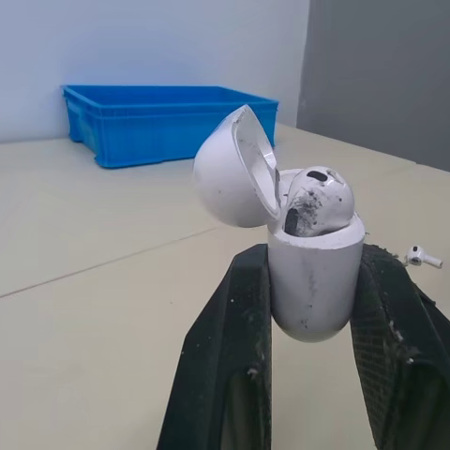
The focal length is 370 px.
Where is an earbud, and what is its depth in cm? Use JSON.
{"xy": [321, 208], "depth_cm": 7.1}
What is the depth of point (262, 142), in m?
0.078
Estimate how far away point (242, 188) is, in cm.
6.7
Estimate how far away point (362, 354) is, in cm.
7.5
